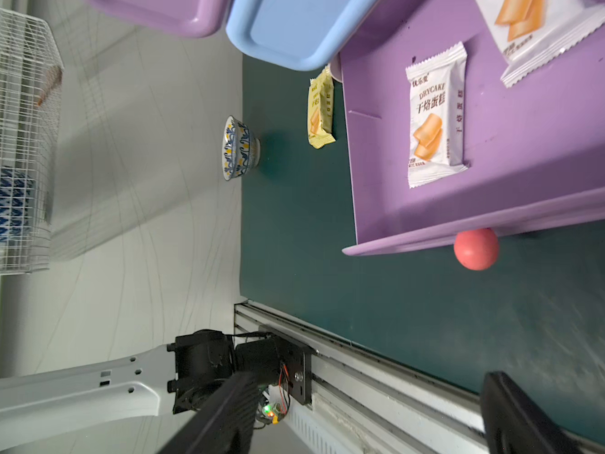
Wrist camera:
The depth gap between the spot at pixel 181,347 and the farther spot at pixel 241,322 is 253 millimeters.
The depth gap between the spot at pixel 149,392 and the farther spot at pixel 132,262 is 297 millimeters.
Relative to the camera, the spot at pixel 137,308 sits at a depth of 689 millimeters.
The spot at pixel 17,282 lies at roughly 629 millimeters from the camera.
The 3D distance between the spot at pixel 241,322 and the spot at pixel 181,347 comes to 258 millimeters.
The spot at pixel 137,308 and the spot at pixel 132,262 are 88 millimeters apart.
The estimated depth of the spot at pixel 43,358 from the camera is 641 millimeters.
